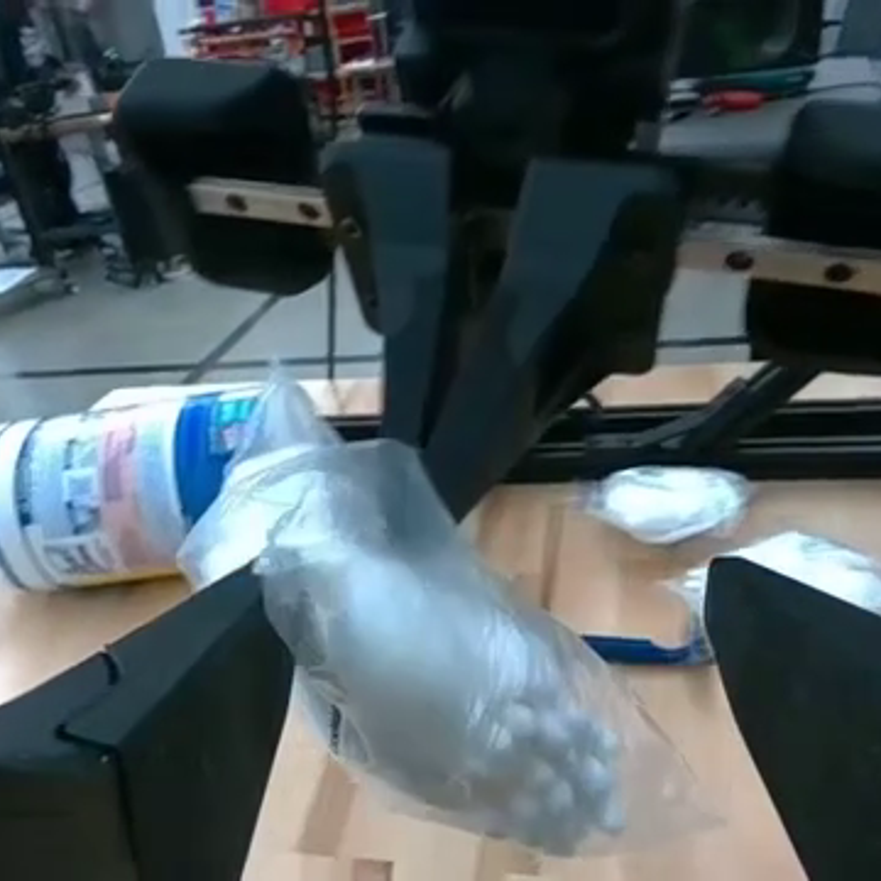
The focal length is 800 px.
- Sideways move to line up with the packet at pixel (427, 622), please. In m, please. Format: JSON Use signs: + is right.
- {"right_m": -0.011}
